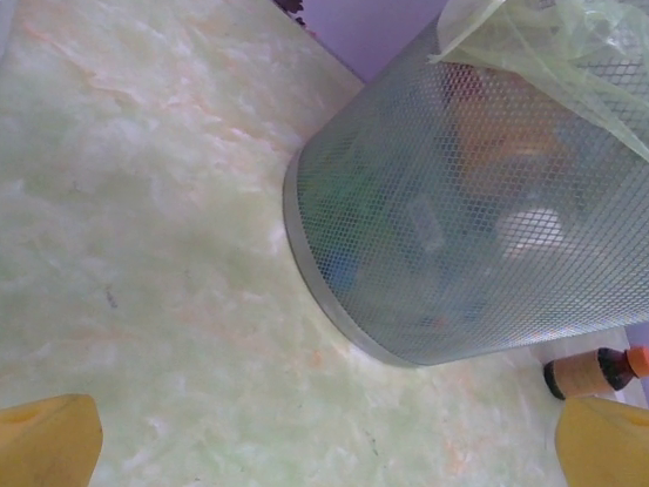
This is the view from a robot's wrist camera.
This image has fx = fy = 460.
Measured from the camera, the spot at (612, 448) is 7.7 centimetres away.
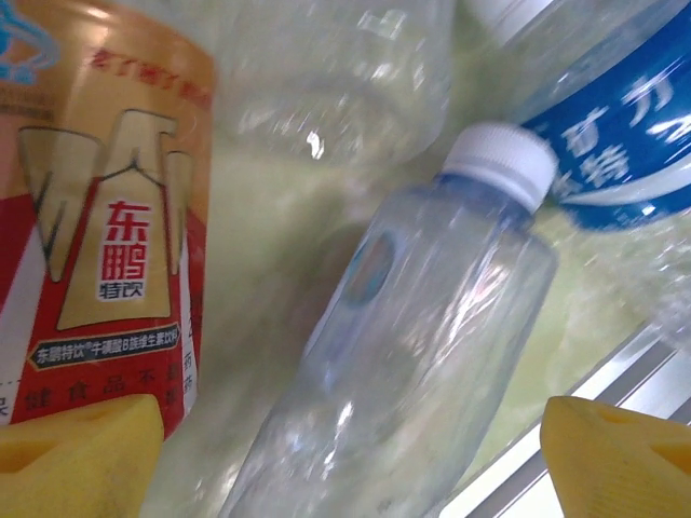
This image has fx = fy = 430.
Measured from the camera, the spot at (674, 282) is 14.7 centimetres away.
